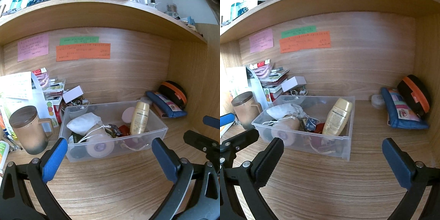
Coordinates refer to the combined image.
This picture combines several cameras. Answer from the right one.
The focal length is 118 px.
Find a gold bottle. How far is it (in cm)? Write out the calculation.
Position in the image: (338, 117)
Endpoints: (328, 114), (347, 122)
Apparent size = √((347 - 328)² + (122 - 114)²) = 21 px
Actual size ≈ 5.0 cm
Depth = focal length × actual size / apparent size = 118 × 5.0 / 21 = 28.1 cm
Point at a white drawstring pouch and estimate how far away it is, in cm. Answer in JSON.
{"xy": [284, 110], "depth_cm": 30.1}
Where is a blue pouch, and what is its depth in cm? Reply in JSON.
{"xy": [400, 113], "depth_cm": 27.8}
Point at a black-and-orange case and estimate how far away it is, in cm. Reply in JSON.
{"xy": [415, 93], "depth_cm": 26.5}
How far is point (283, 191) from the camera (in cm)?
17.7
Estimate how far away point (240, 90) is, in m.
0.386
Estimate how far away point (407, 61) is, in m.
0.347
